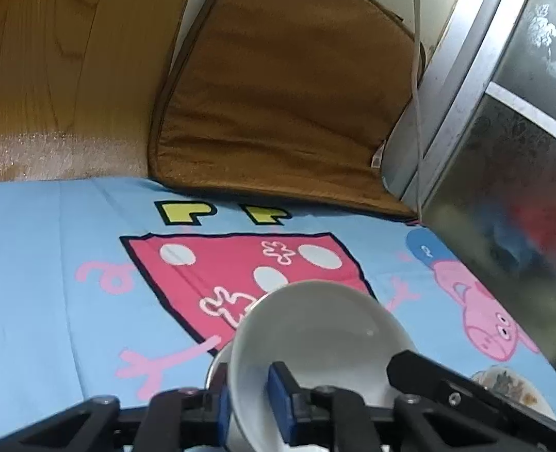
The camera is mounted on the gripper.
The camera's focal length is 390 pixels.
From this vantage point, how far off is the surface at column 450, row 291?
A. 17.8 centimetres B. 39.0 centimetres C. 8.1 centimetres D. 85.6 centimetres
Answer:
B.
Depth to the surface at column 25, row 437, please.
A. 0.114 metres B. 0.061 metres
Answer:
B.
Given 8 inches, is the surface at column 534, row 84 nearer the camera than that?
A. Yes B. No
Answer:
B.
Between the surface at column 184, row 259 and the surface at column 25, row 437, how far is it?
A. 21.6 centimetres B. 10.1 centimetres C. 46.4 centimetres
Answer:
A.
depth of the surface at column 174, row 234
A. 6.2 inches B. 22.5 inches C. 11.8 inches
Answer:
C.
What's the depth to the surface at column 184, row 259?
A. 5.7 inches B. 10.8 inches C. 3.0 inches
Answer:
B.
